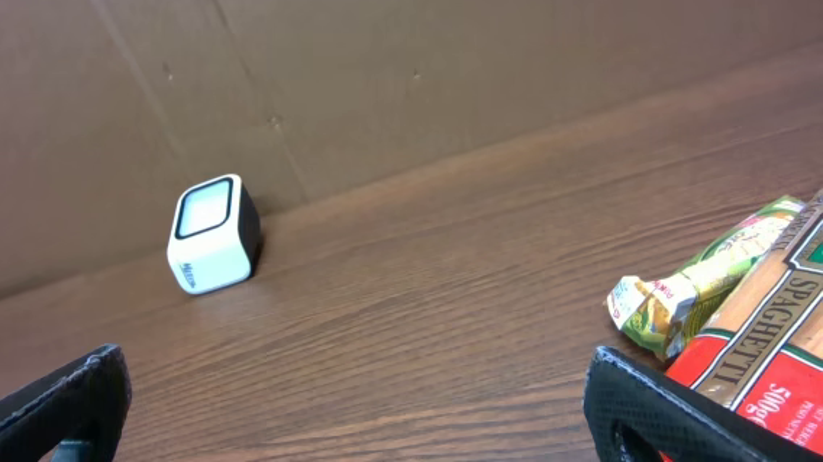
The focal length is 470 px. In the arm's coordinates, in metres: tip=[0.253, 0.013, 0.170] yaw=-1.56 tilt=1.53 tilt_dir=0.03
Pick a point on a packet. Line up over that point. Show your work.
Packet: at (659, 309)
Going straight down, the gripper lands: below the picture
Error right in the picture ≈ 0.119 m
Error up in the picture ≈ 0.128 m
Picture right, in the arm's axes = (cos(yaw), sin(yaw)) = (cos(-1.56), sin(-1.56)) = (0.011, -1.000)
Picture up, in the arm's axes = (-sin(yaw), cos(yaw)) = (1.000, 0.011)
Move = error right × picture right + error up × picture up = 0.119 × (0.011, -1.000) + 0.128 × (1.000, 0.011) = (0.129, -0.118) m
Goal = tip + move = (0.253, 0.013) + (0.129, -0.118) = (0.382, -0.105) m
Distance to move = √(0.129² + (-0.118)²) = 0.175 m
Lined up already (within 0.02 m)? 0.175 ≥ 0.02, so no
